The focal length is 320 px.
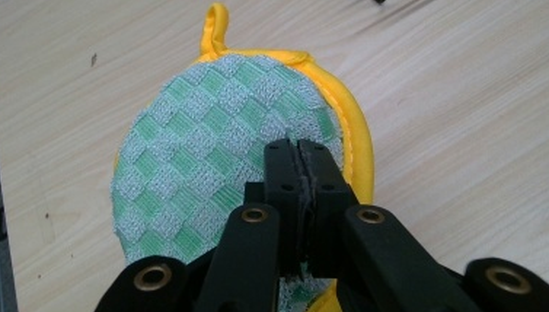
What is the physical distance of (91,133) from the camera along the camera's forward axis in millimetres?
269

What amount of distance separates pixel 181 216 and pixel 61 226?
0.600ft

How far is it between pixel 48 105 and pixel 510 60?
389 mm

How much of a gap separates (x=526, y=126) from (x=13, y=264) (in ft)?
1.24

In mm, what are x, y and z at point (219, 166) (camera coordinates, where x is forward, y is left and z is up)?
(118, 21, -4)

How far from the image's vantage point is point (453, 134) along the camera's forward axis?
0.22 meters

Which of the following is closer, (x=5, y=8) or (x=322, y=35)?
(x=322, y=35)

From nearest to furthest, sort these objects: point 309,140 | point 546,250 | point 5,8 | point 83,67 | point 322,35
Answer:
point 309,140
point 546,250
point 322,35
point 83,67
point 5,8

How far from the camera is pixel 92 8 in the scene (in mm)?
333

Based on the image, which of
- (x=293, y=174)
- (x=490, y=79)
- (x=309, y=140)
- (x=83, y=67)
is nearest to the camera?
(x=293, y=174)

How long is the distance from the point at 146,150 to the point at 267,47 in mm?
176

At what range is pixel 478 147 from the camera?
0.693 feet

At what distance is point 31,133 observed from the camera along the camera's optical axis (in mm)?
281

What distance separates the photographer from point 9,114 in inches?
11.58

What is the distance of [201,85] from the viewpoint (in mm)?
136

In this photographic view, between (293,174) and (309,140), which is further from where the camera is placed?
(309,140)

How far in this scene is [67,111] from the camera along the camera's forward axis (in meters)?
0.28

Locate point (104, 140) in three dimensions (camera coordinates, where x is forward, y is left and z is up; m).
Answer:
(0.263, 0.145, 0.013)

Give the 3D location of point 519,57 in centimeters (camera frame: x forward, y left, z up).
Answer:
(23.0, -17.7, 7.1)

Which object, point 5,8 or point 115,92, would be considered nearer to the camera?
point 115,92

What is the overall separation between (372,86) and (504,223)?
0.12 m

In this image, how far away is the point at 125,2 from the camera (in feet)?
1.07
